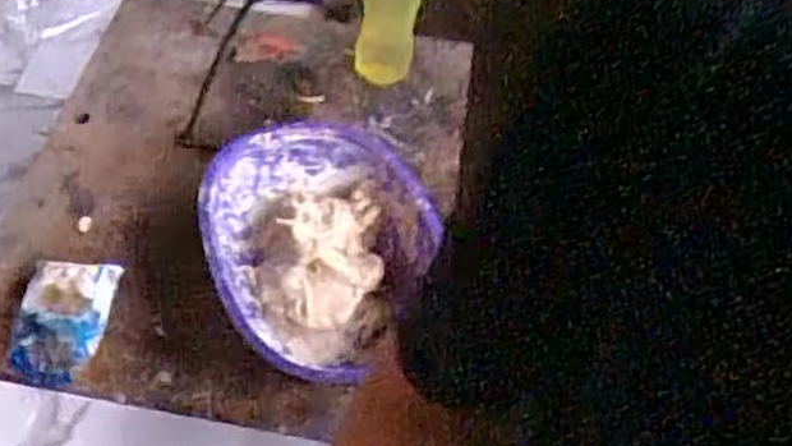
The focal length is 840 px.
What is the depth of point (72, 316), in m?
0.79
